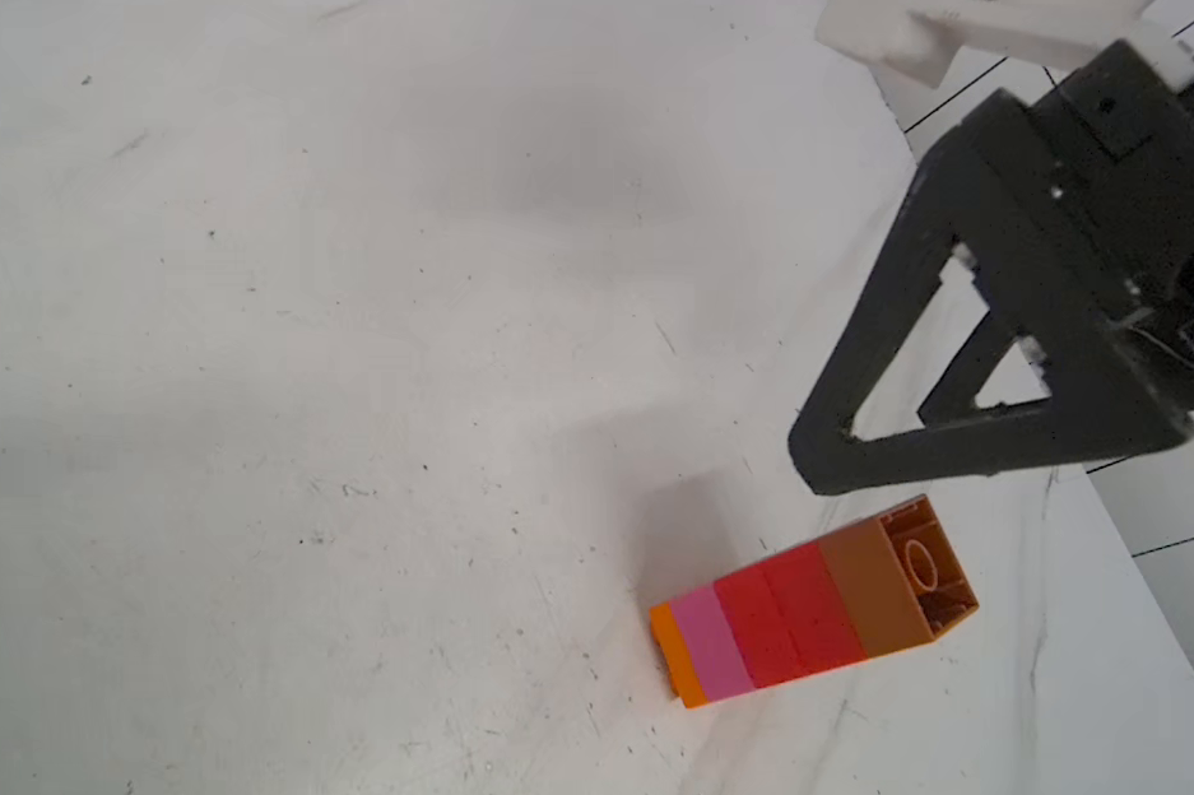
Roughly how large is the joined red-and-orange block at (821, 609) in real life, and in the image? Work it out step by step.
True span ≈ 8.9 cm
Opposite edges: (669, 671), (954, 557)
Apparent span = √((954 - 669)² + (671 - 557)²) = 307 px
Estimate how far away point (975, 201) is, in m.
0.166
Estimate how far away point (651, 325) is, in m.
0.354
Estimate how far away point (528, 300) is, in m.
0.314
